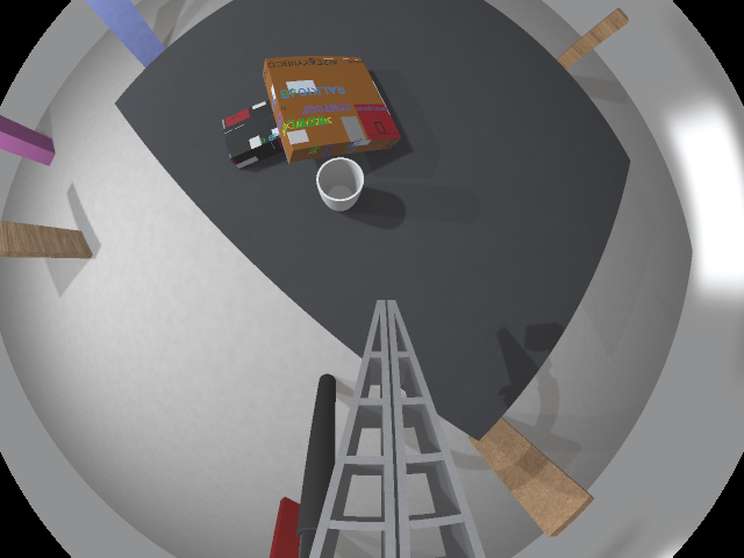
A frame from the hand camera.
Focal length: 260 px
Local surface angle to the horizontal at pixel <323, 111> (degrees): 19
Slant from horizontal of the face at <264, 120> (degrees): 0
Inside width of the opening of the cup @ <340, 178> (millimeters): 48
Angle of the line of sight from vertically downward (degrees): 7
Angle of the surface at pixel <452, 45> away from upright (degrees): 90
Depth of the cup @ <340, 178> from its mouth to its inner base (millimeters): 77
